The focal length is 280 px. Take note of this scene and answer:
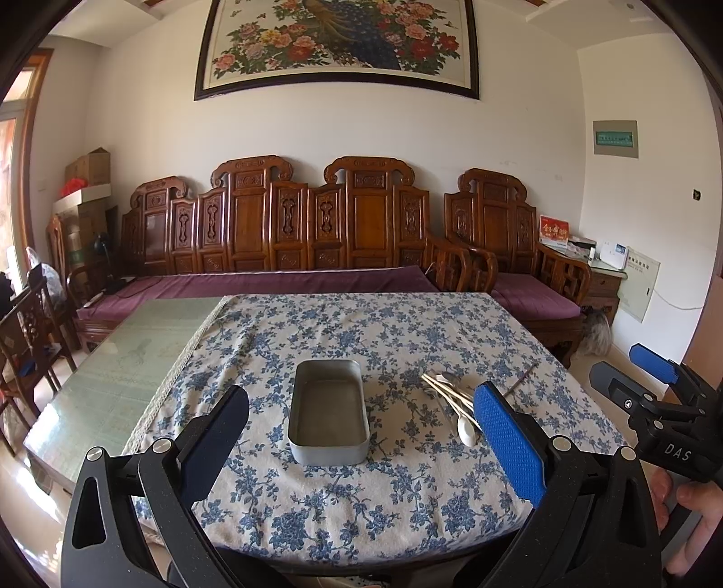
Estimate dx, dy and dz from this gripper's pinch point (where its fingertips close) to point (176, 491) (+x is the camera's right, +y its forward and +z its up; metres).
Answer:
(-0.047, -0.083, -0.013)

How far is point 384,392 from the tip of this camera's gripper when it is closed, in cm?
42.2

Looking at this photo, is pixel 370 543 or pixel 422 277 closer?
pixel 370 543

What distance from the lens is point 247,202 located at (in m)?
1.439

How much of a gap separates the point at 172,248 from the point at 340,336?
1.446 meters

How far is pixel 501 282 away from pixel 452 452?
1210 millimetres

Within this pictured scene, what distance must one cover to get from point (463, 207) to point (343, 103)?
95.5 centimetres

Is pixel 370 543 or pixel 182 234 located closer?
pixel 370 543

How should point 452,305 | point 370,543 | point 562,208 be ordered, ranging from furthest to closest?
1. point 562,208
2. point 452,305
3. point 370,543

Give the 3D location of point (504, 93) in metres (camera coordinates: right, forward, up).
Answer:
(0.958, 1.247, 1.427)

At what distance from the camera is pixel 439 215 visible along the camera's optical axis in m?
1.596

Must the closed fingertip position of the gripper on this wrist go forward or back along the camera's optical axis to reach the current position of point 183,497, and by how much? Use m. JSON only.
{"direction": "back", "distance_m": 0.078}

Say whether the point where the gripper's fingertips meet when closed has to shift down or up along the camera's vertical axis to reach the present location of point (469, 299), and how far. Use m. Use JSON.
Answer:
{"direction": "up", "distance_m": 0.064}

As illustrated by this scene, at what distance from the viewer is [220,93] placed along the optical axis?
1161 millimetres

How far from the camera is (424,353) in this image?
65.1cm

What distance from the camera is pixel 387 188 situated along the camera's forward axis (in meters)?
1.474

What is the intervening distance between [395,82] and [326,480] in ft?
5.962

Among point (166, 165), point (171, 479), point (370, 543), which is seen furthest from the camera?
point (166, 165)

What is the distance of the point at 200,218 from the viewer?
4.708 ft

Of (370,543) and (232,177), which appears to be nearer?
(370,543)

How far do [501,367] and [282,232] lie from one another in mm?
1323

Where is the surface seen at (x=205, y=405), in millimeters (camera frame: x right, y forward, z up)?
(-302, 456, -190)

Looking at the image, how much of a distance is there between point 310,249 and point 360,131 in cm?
76.2

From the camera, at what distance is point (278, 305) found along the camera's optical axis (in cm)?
86.5

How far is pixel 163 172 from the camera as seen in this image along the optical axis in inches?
52.40

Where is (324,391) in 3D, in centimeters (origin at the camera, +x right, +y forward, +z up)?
(-7.2, 52.5, -16.3)

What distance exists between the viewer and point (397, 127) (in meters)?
1.371
